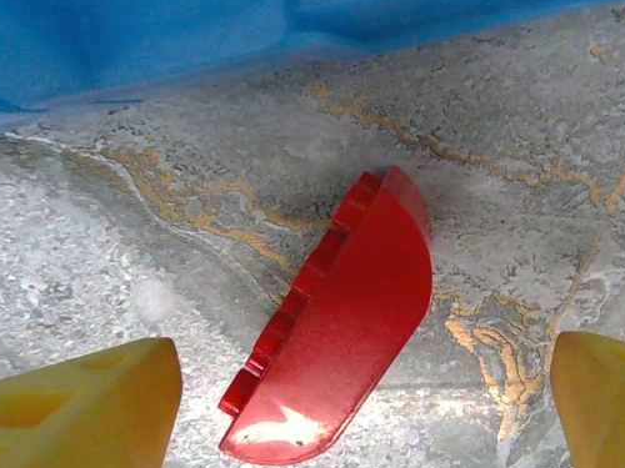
Operator: Tell me how to nudge the arm so it's aiming right at the red curved lego at pixel 341,331. Use a full sentence.
Robot: The lateral and vertical move bringing the gripper in line with the red curved lego at pixel 341,331 is 0.5 centimetres left and 0.8 centimetres up.
